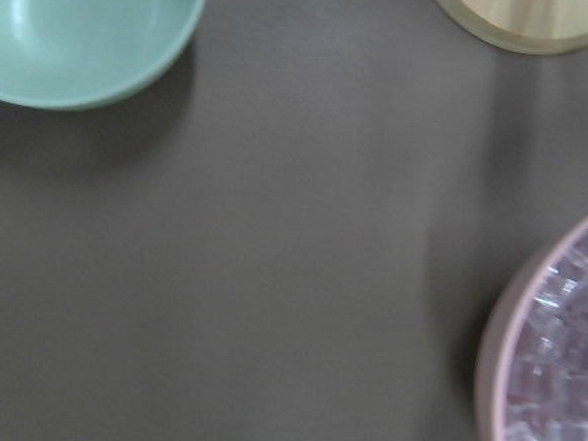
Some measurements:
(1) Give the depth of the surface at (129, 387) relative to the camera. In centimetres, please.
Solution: The depth is 32.0 centimetres.
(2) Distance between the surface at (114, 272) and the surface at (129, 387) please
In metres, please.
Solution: That's roughly 0.060 metres.
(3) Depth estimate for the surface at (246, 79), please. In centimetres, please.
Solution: I'd say 33.9 centimetres.
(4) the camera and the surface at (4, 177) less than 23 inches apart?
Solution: yes
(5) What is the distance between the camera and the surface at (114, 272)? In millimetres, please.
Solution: Roughly 325 millimetres from the viewpoint.
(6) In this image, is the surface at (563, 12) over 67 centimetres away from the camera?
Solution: no
